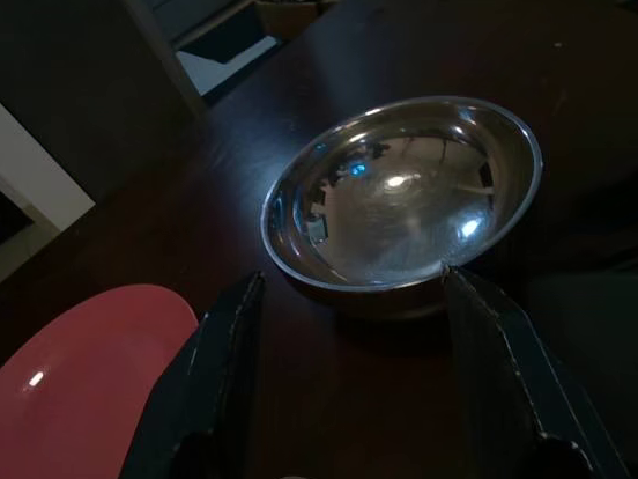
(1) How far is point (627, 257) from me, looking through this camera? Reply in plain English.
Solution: Point (627, 257) sits about 25.6cm away.
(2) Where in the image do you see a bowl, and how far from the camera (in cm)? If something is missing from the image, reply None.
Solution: (403, 199), 31.4cm
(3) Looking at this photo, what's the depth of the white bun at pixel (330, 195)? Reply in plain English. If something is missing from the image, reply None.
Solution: None
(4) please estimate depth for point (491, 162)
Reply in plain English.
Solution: 29.6cm.
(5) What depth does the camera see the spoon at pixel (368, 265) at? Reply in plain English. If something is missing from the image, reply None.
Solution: None
